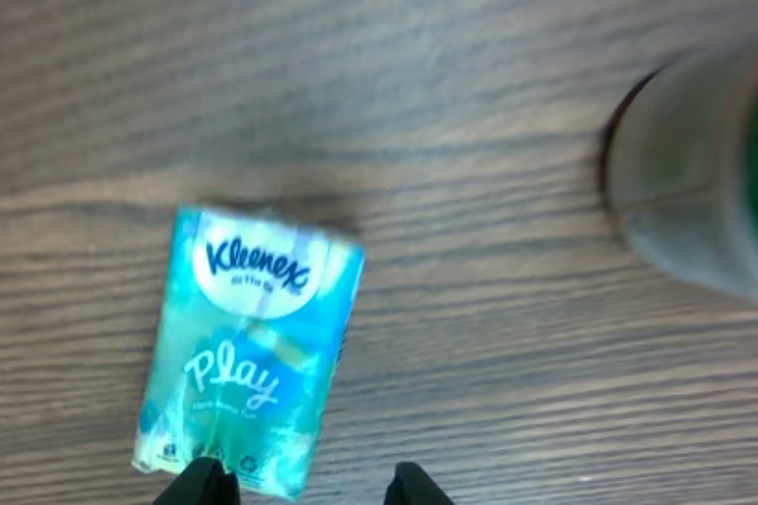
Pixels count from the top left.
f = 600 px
> To close the gap between the teal packet at (260, 284) and the bottle at (749, 159) by moving only the teal packet at (260, 284), which way should the arm slide it in the image, left or right?
right
> Say the bottle at (749, 159) is blown leftward. Does it drift toward the edge or the middle of the image?
the middle
> Measuring sideways from the teal packet at (260, 284), which edge of the frame, right or left, could a ruler reach in the shortest distance?
left
